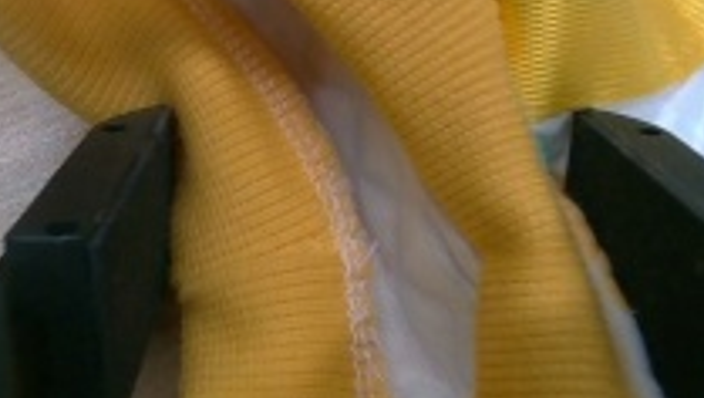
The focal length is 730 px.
Q1. What is the true 3D distance from the point at (341,217) to the yellow ribbed hem at (311,136)?
1. 2.2 cm
2. 1.0 cm
A1. 2. 1.0 cm

Q2. Estimate the distance that separates the point at (621,96) and the yellow strap at (601,28).
A2. 1.2 cm

Q3. Is the gap between the camera and the yellow ribbed hem at (311,136) smaller than 20 cm?
1. No
2. Yes
A3. 2. Yes

